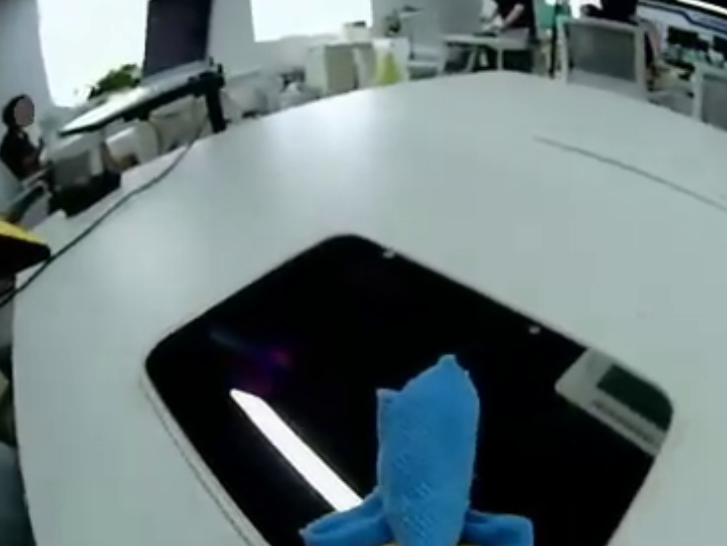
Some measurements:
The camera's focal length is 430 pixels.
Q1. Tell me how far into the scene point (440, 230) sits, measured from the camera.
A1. 29.7 cm

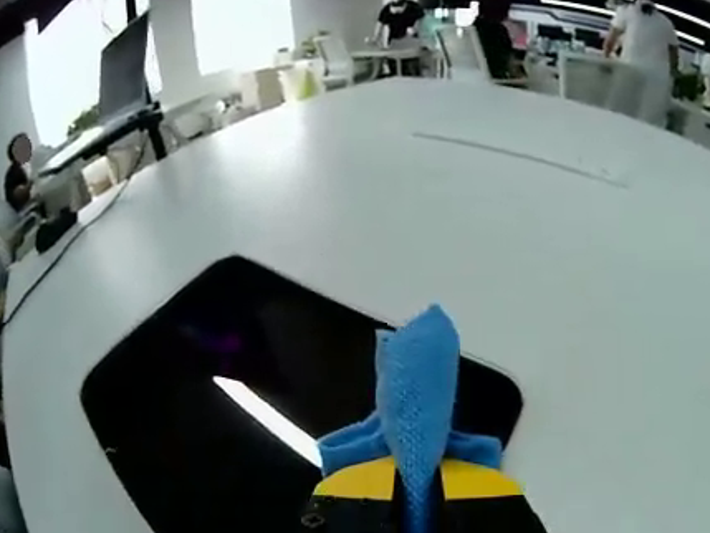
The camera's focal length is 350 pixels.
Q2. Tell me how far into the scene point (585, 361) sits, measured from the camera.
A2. 14.9 cm

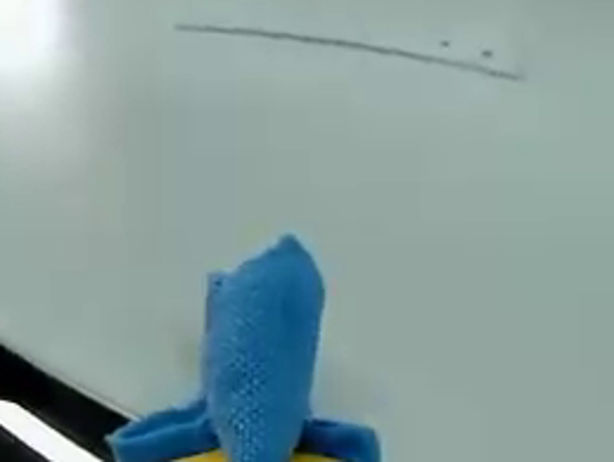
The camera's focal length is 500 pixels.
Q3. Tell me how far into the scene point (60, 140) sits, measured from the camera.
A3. 27.4 cm

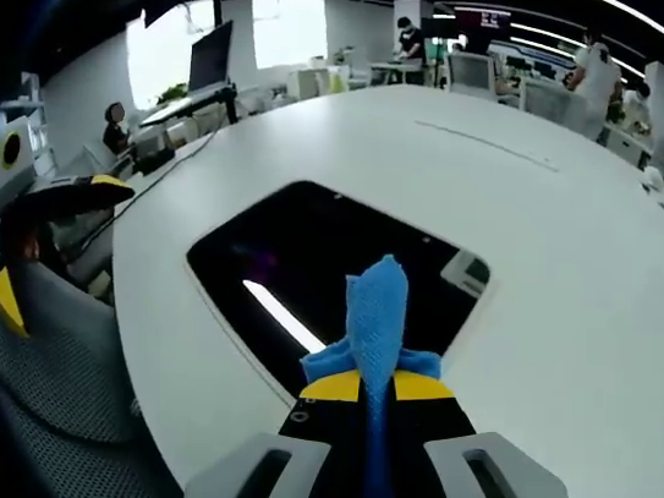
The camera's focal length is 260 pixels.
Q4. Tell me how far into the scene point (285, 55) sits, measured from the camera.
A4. 383.0 cm

